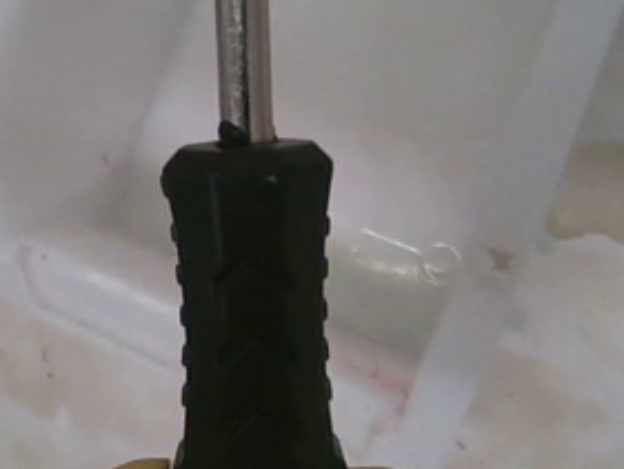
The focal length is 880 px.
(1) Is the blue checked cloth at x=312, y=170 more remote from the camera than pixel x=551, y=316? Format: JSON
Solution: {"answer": null}
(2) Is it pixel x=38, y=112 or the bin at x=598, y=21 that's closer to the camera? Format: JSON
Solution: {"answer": "bin at x=598, y=21"}
